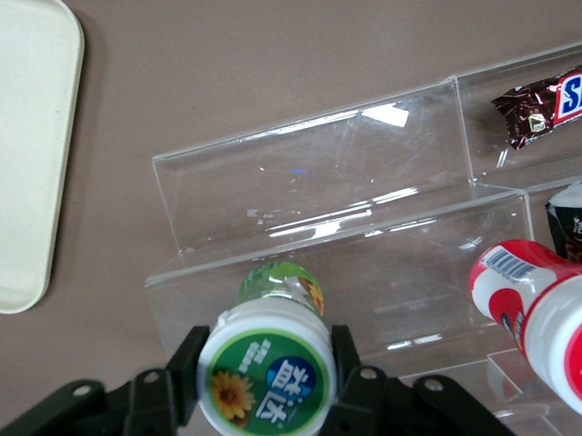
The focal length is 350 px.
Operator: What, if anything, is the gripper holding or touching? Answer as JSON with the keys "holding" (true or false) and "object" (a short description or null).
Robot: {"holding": true, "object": "white and green bottle with a flower on its lid"}
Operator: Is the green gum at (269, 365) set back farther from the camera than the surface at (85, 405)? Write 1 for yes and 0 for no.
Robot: 1
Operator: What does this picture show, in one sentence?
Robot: A black gripper holds a white and green bottle with a flower on its lid near a clear stepped plastic rack containing a red and white bottle and a dark-wrapped snack, with part of a white tray at the left on a brownish surface.
